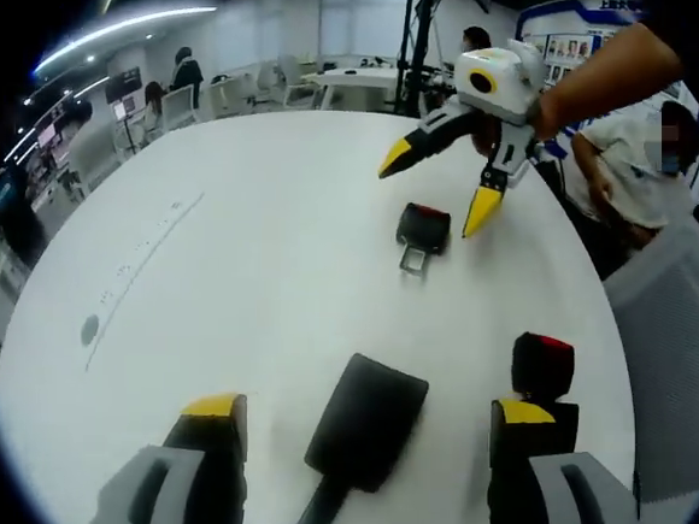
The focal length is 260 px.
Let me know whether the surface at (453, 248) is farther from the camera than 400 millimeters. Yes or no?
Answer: no
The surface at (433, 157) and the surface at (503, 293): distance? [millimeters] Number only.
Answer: 293
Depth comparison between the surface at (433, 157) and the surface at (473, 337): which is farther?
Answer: surface at (433, 157)
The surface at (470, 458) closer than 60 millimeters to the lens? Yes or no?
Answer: no
